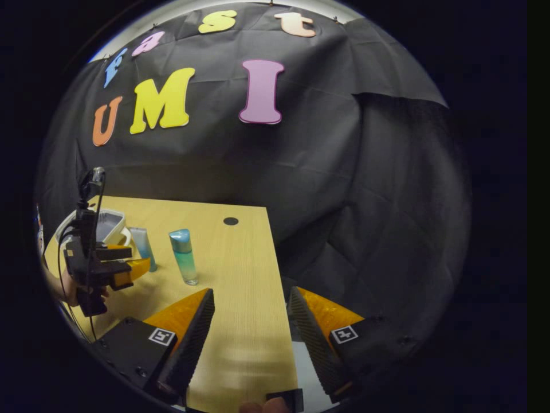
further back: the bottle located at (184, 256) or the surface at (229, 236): the surface at (229, 236)
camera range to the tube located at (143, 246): 33.9 centimetres
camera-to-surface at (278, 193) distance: 86.8 centimetres
